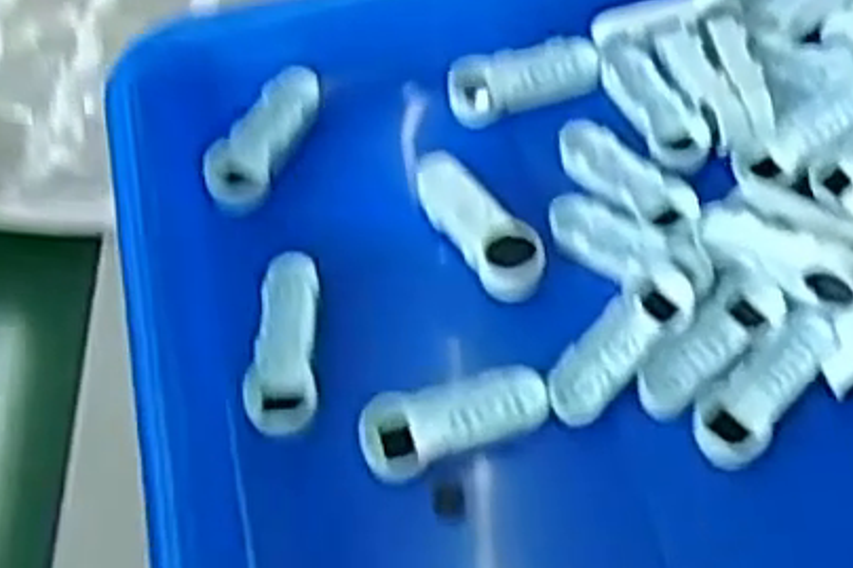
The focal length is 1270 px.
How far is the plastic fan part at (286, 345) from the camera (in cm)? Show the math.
Endpoints: (284, 253), (279, 437)
True size ~ 5.1 cm
Apparent size = sqrt((284 - 279)**2 + (437 - 253)**2) = 184 px
Distance = focal length * true size / apparent size = 1270 * 5.1 / 184 = 35.2 cm
